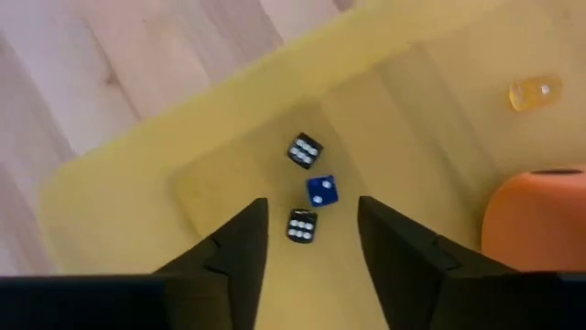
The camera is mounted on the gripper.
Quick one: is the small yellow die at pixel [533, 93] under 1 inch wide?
Yes
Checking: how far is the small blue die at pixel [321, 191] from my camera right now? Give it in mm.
148 millimetres
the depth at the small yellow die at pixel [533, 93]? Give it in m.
0.13 metres
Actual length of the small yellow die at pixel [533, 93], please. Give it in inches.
1 inch
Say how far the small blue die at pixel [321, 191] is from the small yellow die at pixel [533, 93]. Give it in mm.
106 millimetres
